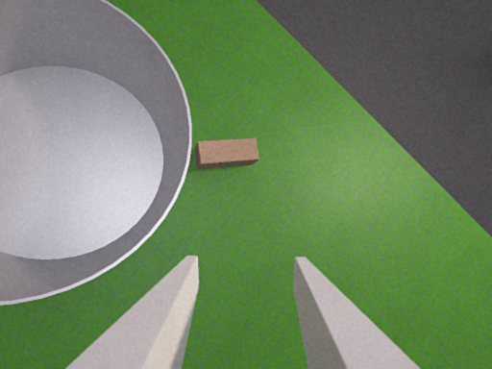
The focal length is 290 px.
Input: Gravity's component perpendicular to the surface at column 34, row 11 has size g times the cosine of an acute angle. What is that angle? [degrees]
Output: Approximately 81 degrees.
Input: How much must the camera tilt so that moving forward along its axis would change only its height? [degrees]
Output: Approximately 19 degrees.
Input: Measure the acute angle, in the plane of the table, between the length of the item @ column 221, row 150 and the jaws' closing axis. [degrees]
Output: Approximately 9 degrees.
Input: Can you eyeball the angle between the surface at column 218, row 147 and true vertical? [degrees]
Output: Approximately 90 degrees.
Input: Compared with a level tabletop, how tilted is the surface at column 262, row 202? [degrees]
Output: Approximately 0 degrees.
